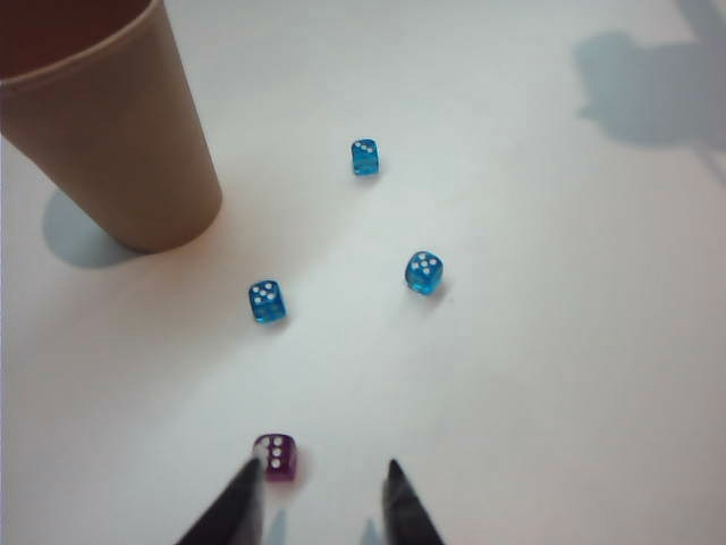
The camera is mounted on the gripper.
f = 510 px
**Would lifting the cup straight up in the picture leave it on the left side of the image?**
Yes.

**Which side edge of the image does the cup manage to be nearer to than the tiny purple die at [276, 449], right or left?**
Left.

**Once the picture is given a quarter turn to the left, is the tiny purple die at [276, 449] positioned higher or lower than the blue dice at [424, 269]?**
Lower.

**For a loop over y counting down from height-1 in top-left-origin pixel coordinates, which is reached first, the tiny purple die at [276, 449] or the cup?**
The tiny purple die.

